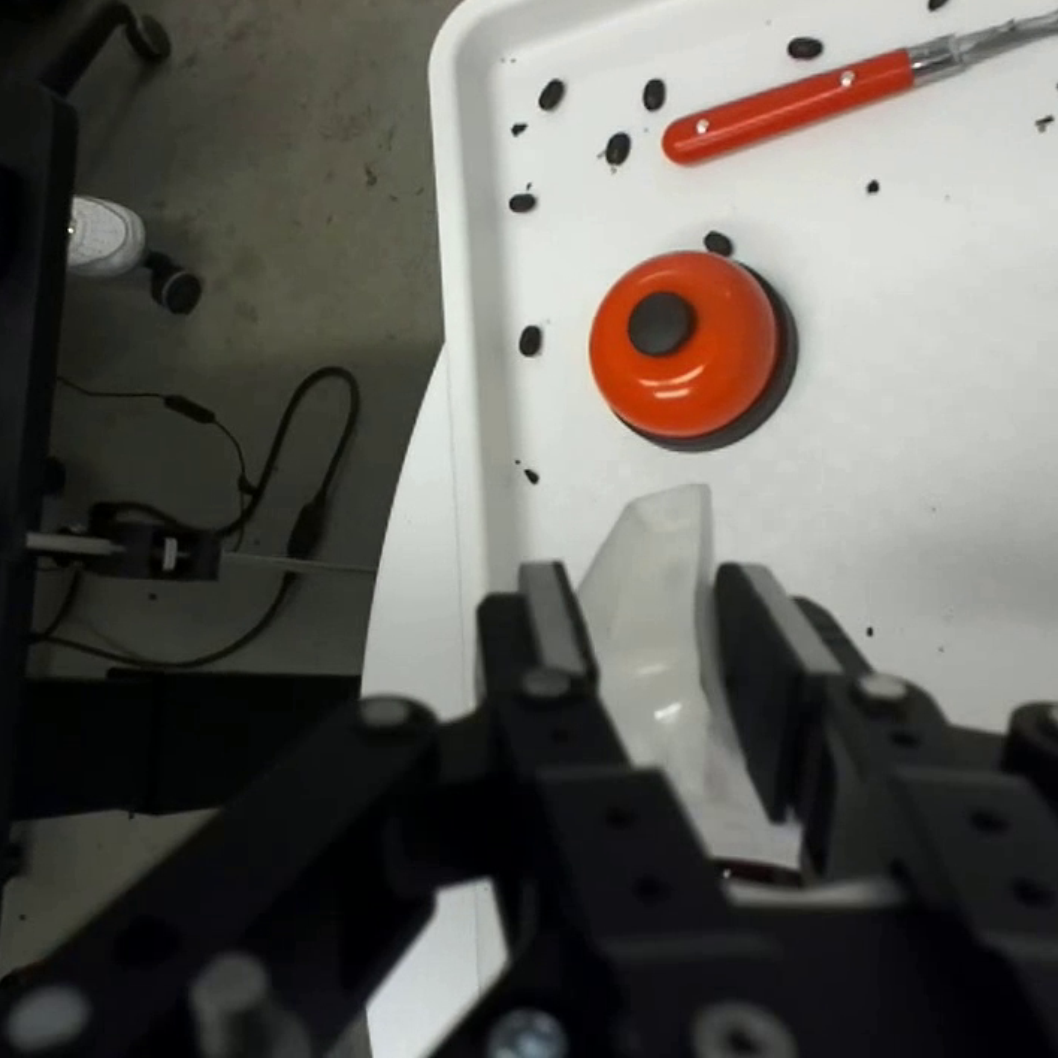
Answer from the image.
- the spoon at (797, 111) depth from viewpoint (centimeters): 38.7
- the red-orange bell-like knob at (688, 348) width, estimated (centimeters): 6.5
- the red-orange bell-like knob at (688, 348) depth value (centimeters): 36.8
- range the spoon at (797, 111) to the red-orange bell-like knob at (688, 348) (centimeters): 9.9
